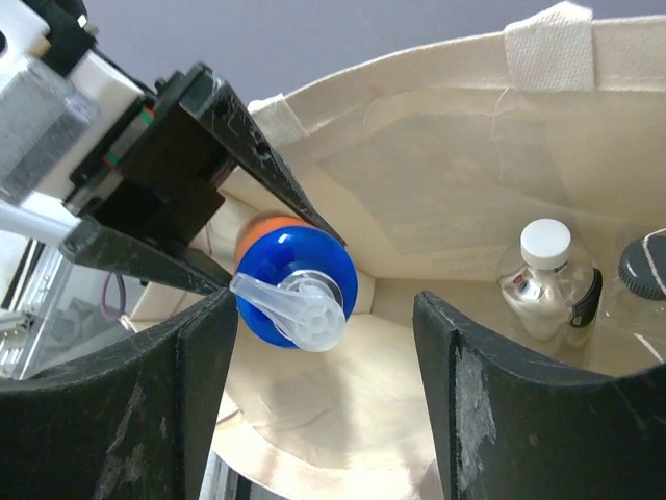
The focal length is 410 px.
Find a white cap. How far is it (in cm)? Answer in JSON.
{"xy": [546, 236], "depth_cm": 27.1}
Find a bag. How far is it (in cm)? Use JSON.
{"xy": [429, 150], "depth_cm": 29.6}
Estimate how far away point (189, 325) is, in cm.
10.5
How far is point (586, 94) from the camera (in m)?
0.189
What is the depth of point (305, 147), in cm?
30.4
